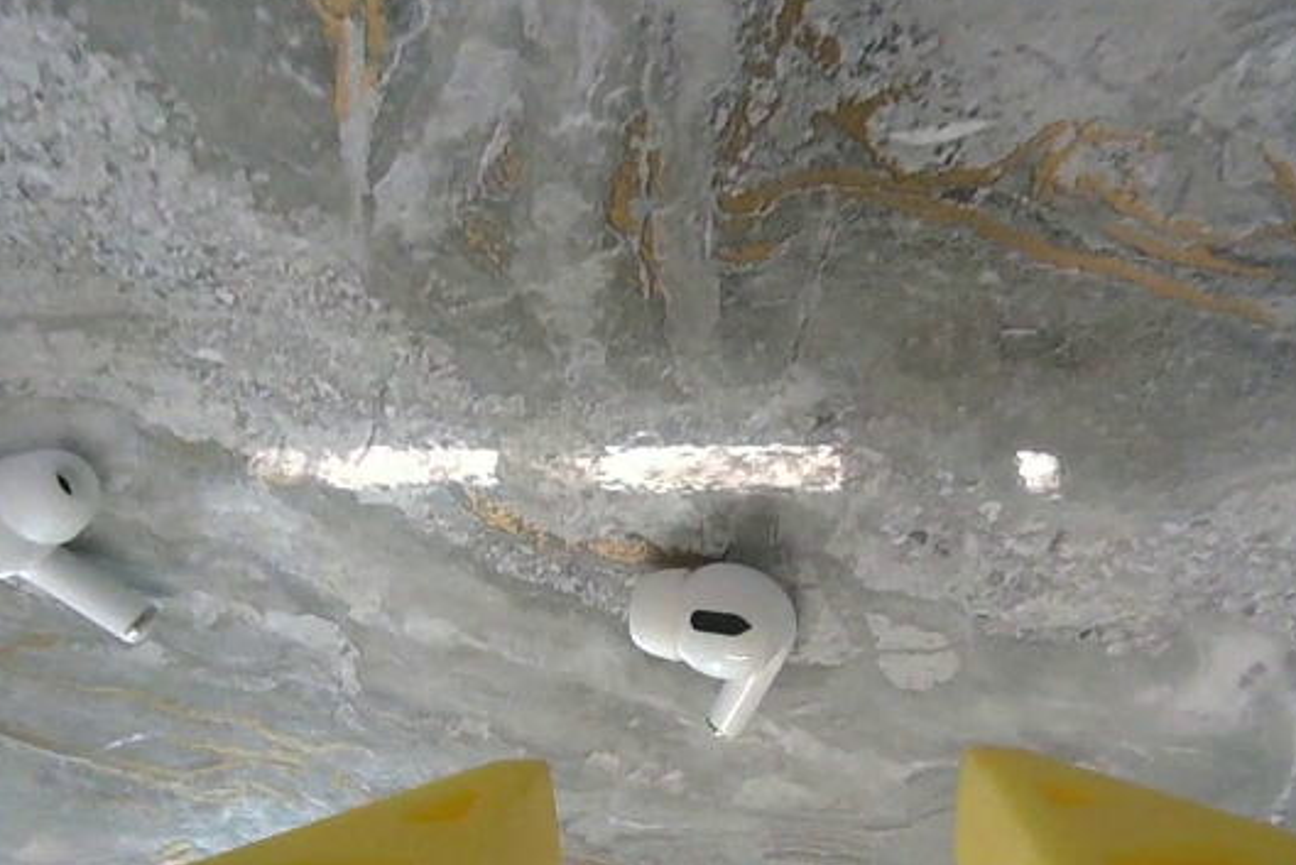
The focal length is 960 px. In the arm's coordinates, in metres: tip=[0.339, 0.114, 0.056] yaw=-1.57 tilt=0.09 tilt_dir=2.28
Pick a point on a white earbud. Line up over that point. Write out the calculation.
White earbud: pixel (723, 618)
Where the gripper would land: (772, 540)
Offset right in the picture ≈ -0.006 m
Offset up in the picture ≈ -0.006 m
Picture right, in the arm's axes = (cos(yaw), sin(yaw)) = (cos(-1.57), sin(-1.57)) = (0.001, -1.000)
Picture up, in the arm's axes = (-sin(yaw), cos(yaw)) = (1.000, 0.001)
Move = offset right × picture right + offset up × picture up = -0.006 × (0.001, -1.000) + (-0.006) × (1.000, 0.001) = (-0.006, 0.006) m
New position = tip + move = (0.339, 0.114) + (-0.006, 0.006) = (0.333, 0.120) m
Distance to move = √((-0.006)² + 0.006²) = 0.008 m
Lined up already (within 0.02 m)? 0.008 < 0.02, so yes
